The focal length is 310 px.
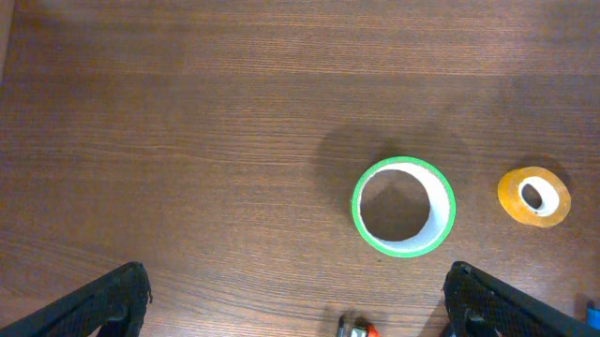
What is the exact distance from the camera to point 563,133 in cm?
30.6

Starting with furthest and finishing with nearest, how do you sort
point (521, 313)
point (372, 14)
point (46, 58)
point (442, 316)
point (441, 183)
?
point (46, 58) → point (372, 14) → point (442, 316) → point (441, 183) → point (521, 313)

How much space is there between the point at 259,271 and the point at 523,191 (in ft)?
0.94

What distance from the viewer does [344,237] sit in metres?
0.32

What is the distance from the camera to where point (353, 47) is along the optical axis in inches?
13.52

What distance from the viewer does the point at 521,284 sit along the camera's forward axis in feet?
0.97

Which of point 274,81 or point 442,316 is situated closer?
point 442,316

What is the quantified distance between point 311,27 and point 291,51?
37 millimetres

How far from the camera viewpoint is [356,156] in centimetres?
33.0

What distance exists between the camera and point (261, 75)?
35.4 centimetres

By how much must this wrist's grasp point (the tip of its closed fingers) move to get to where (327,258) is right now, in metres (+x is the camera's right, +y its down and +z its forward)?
(0.029, 0.061, 0.226)

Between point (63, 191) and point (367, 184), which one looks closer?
point (367, 184)

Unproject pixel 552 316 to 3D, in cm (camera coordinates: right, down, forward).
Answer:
(5.1, 3.0, 6.1)

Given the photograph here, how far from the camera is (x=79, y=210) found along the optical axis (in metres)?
0.36

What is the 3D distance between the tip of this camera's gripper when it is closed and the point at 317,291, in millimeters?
244

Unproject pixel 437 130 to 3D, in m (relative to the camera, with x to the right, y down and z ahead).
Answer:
(0.145, -0.041, 0.322)

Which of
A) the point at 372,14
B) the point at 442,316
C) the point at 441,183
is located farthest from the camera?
the point at 372,14

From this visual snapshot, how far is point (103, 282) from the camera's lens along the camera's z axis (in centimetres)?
7.7

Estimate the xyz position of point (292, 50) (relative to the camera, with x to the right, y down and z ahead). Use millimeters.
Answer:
(-10, -139, 352)

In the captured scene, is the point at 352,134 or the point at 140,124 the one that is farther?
the point at 140,124

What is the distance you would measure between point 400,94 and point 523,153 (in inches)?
5.43

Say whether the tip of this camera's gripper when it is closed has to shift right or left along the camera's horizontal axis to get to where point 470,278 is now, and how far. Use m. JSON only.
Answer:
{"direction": "right", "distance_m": 0.048}

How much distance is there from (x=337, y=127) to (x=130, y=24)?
0.970 ft

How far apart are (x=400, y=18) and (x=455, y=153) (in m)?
0.16

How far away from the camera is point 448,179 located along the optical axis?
31.5 centimetres

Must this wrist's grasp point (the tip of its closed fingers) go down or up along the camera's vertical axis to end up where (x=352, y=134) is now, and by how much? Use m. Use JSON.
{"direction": "up", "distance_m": 0.072}

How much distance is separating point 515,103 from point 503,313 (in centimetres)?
32.0
